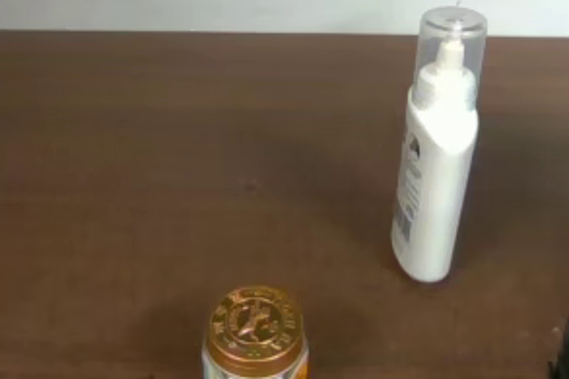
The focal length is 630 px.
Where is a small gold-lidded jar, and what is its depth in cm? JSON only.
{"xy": [253, 352], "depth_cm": 24.9}
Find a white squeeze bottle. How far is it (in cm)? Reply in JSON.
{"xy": [439, 138], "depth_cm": 29.6}
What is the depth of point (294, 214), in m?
0.395
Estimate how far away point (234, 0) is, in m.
0.627
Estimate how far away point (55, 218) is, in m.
0.393
